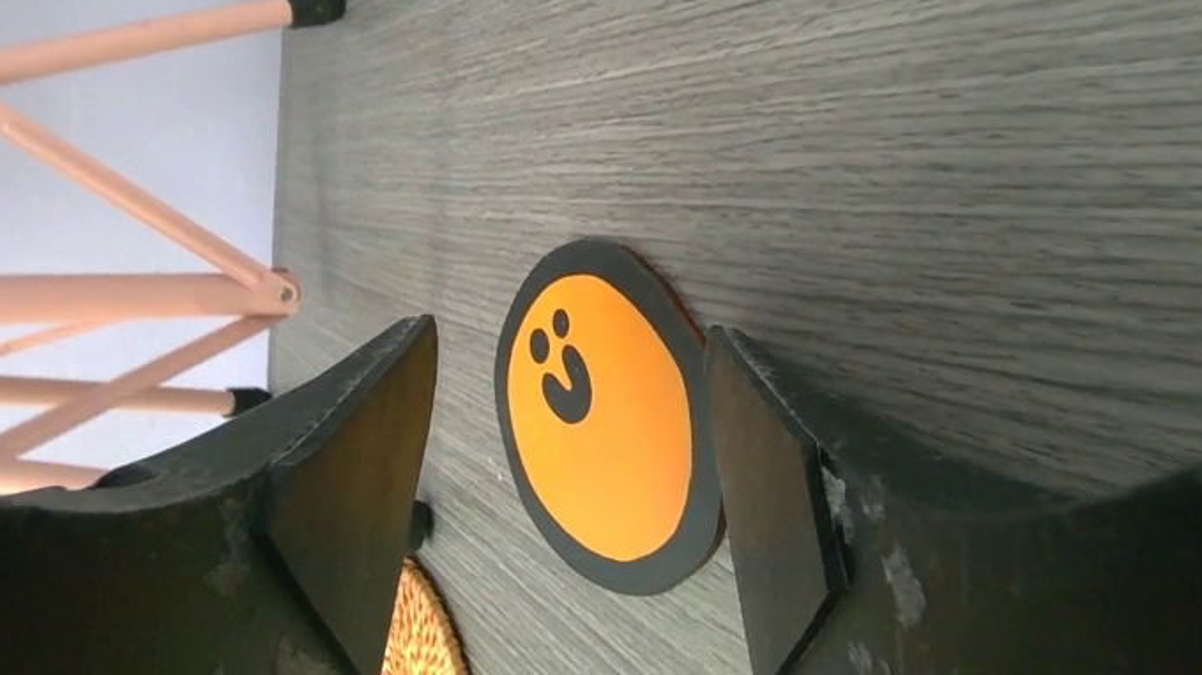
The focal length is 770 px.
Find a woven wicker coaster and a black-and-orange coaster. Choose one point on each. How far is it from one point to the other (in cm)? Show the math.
Woven wicker coaster: at (418, 640), depth ≈ 26.0 cm
Black-and-orange coaster: at (605, 426), depth ≈ 18.0 cm
Difference in the image plane ≈ 11.1 cm
Depth difference = 26.0 − 18.0 = 8.0 cm
Straight-line distance = √(difference in the image plane² + depth difference²) = √(11.1² + 8.0²) = 13.7 cm
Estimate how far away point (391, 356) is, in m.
0.121
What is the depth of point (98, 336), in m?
0.465
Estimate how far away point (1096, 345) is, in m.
0.099
